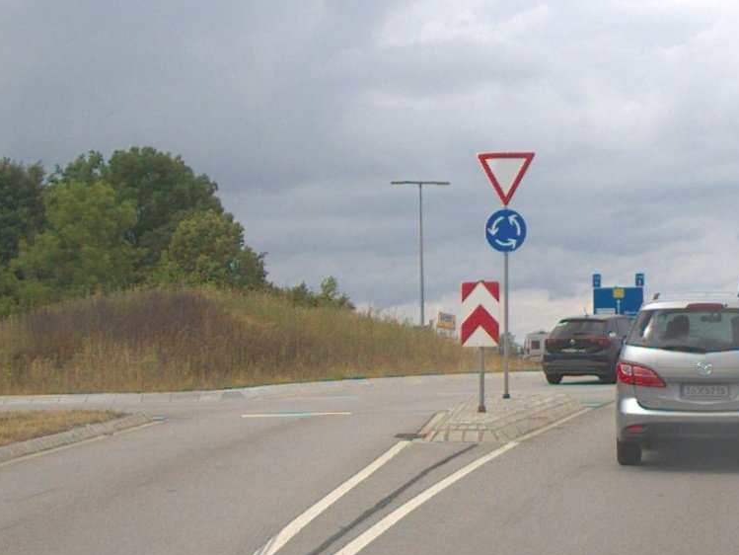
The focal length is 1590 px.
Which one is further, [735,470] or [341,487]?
[735,470]

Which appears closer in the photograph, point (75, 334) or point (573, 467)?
point (573, 467)

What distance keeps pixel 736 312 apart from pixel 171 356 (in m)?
27.0

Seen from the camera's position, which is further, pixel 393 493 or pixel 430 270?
pixel 430 270

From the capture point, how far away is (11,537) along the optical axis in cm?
1101

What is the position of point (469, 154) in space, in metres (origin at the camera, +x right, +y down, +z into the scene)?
(1.39, -1.62, 22.14)

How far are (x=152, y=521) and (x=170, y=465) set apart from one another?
14.3 ft

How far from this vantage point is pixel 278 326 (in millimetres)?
44901

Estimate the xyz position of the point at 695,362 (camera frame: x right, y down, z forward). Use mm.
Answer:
(2905, 725, 14040)

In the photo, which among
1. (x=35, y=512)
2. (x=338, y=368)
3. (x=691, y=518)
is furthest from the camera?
(x=338, y=368)

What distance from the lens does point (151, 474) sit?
1531 cm

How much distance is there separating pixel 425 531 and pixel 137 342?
3054cm

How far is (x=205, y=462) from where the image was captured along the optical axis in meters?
16.6

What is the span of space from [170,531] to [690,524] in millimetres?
3661

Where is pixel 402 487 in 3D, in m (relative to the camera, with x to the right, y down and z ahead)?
(0.29, 1.74, 13.96)

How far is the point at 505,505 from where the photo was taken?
496 inches

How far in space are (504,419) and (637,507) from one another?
270 inches

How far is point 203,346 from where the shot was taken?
41523 mm

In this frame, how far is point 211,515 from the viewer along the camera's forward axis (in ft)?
40.0

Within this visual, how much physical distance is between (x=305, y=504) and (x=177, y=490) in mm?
1589

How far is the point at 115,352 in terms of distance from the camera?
133ft

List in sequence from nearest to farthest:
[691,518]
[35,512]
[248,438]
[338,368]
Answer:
[691,518] → [35,512] → [248,438] → [338,368]

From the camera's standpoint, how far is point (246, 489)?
13.9 m
